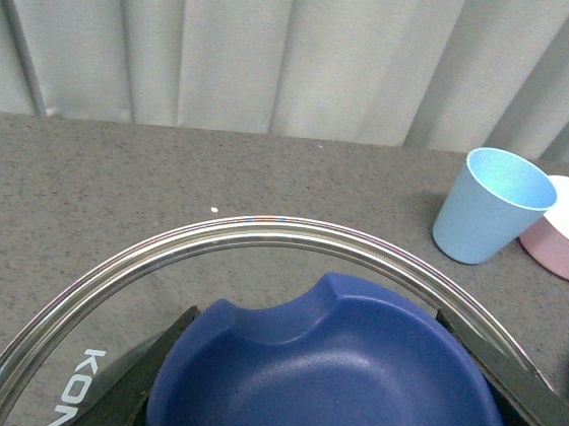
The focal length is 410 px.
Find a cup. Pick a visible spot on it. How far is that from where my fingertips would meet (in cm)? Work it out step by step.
Where the fingertips would meet: pixel (315, 323), depth ≈ 10.2 cm
Cup: pixel (502, 200), depth ≈ 30.4 cm
Ahead = object depth − fingertip depth = 30.4 − 10.2 = 20.2 cm
Right of the fingertips ≈ 16.2 cm
Down from the fingertips ≈ -5.6 cm
Total distance = √(ahead² + right² + down²) = √(20.2² + 16.2² + (-5.6)²) = 26.5 cm
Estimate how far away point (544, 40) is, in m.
0.400
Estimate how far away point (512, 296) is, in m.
0.358
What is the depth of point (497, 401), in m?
0.074
